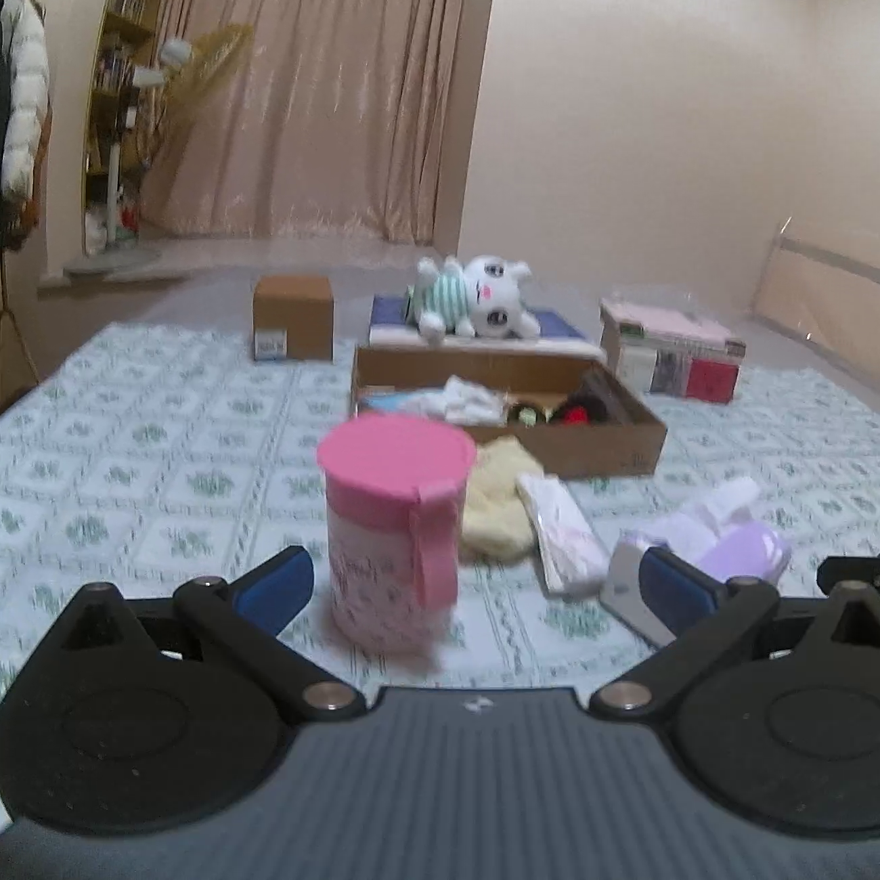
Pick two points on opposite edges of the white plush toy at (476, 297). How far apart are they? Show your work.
Physical span ≈ 16.5 cm
Opposite edges: (407, 300), (520, 296)
Span in the image = √((520 - 407)² + (300 - 296)²) = 113 px
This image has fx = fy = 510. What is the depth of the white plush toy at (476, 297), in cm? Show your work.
Distance from the camera = focal length · physical span / span in the image = 510 · 16.5 / 113 = 74.5 cm
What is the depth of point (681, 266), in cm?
167.0
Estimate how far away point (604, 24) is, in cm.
121.7
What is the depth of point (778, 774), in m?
0.039
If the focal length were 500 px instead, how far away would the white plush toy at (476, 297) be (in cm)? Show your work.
Distance from the camera = focal length · physical span / span in the image = 500 · 16.5 / 113 = 73.0 cm
